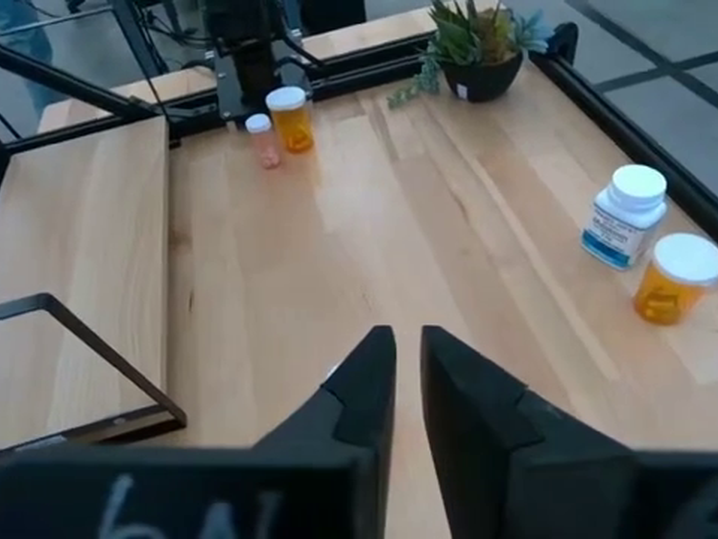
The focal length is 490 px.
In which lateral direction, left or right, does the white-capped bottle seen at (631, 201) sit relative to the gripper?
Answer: Right.
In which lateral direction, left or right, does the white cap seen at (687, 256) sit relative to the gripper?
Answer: Right.
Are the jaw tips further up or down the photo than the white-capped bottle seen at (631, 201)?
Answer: Down.
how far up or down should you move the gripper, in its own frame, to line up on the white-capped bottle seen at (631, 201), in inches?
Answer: Down 1.2 inches.
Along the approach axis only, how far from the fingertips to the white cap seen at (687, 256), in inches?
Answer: 9.4 inches.
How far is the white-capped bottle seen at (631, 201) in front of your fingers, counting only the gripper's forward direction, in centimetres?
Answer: 28.1 centimetres.
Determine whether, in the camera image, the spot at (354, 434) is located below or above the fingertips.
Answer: Below.
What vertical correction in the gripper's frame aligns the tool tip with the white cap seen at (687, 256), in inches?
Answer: Down 2.5 inches.
